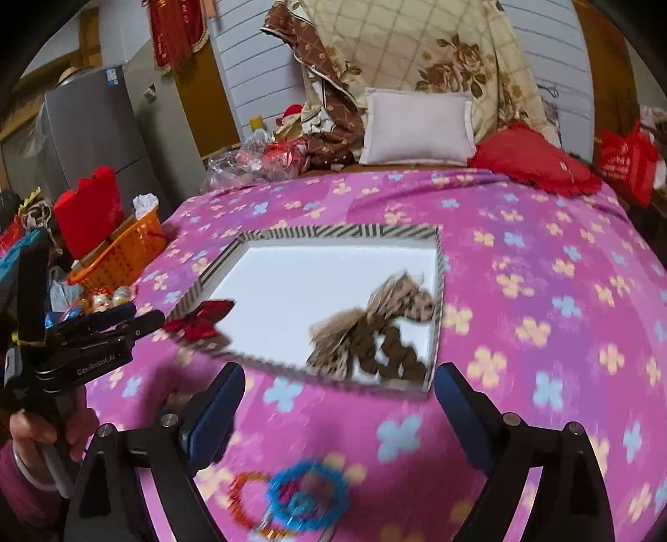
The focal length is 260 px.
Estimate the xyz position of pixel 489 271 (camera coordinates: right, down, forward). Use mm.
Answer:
(197, -31, 286)

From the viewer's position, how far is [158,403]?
23.8 centimetres

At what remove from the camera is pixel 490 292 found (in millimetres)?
262

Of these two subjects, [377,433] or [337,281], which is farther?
[337,281]

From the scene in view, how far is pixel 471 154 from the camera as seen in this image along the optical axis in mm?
666

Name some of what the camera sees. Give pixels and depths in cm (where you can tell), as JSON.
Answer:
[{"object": "blue scrunchie", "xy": [309, 492], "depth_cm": 15.6}, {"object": "orange hair tie", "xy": [242, 496]}, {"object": "red satin bow clip", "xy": [200, 321], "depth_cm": 27.6}, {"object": "beige leopard-print bow", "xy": [388, 309], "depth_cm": 24.6}]

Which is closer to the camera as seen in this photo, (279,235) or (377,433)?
(377,433)

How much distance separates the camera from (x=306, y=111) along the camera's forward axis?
0.846 m

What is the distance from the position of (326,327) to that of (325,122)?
908mm

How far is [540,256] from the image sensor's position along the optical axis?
0.928 feet

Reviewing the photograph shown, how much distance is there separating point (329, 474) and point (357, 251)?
0.288 metres

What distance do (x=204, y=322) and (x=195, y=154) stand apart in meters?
1.483

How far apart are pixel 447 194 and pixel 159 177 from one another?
1.862 meters

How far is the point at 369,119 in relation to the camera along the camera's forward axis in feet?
2.641

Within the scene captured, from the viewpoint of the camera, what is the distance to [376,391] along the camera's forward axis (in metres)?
0.191

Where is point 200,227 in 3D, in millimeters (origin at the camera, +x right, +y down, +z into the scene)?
(-373, -191, 624)

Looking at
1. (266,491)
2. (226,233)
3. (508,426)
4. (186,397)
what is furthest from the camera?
(226,233)

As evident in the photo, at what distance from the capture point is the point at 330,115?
79.6 cm
